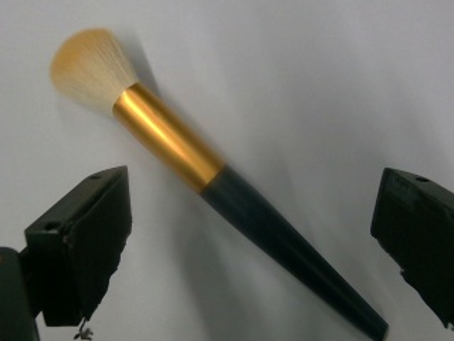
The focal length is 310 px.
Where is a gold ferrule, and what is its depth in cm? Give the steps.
Position in the image: (141, 110)
Endpoints: (122, 94), (211, 178)
Size in pixels = sqrt((211 - 122)^2 + (178 - 94)^2) = 122 px
True size ≈ 4.6 cm
Depth = focal length * true size / size in pixels = 310 * 4.6 / 122 = 11.7 cm
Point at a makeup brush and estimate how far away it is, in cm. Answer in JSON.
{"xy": [92, 74], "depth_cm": 12.0}
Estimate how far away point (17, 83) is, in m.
0.133
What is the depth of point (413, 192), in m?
0.078
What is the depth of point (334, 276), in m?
0.124
